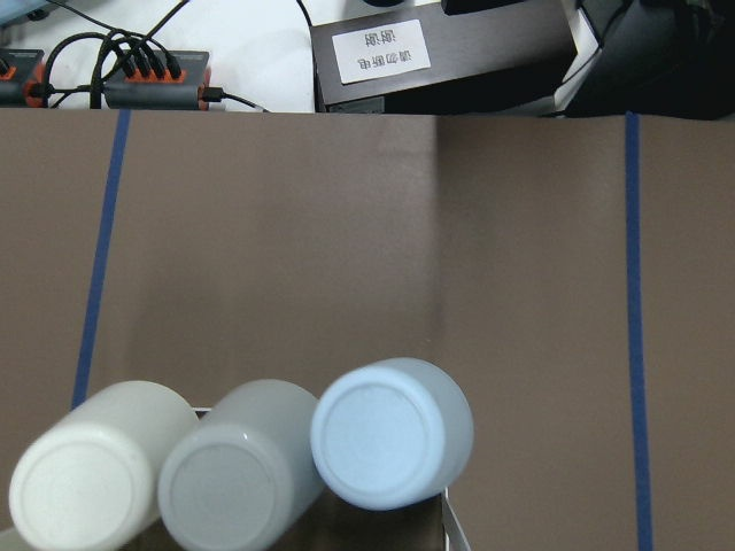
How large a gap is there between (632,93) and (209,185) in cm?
38.3

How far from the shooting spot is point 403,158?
413 mm

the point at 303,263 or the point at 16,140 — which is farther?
the point at 16,140

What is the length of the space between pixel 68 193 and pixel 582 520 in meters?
0.448

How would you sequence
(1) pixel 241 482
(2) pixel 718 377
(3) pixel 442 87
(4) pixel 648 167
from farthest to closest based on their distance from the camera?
(3) pixel 442 87
(4) pixel 648 167
(2) pixel 718 377
(1) pixel 241 482

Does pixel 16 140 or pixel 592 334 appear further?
pixel 16 140

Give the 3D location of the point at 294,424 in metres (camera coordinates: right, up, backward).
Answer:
(-0.034, -0.070, -0.246)

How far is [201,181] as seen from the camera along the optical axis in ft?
1.360

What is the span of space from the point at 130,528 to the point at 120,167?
291mm

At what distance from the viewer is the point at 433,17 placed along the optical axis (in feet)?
1.561

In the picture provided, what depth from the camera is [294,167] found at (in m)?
0.414

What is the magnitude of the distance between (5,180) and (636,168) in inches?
19.43

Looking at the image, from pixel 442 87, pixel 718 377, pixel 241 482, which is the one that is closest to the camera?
pixel 241 482

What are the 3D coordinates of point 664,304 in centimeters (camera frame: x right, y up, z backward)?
(21.4, -2.2, -38.4)

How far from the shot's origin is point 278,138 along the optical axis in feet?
1.375

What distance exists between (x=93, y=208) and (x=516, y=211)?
1.070 ft

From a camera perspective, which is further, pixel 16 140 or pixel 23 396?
pixel 16 140

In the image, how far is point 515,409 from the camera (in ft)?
1.224

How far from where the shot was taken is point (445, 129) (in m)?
0.416

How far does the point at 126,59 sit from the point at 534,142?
0.365 meters

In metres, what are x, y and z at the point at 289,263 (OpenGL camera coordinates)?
(-0.059, 0.008, -0.400)

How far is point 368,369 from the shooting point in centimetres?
22.7

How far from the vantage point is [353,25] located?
0.476 meters
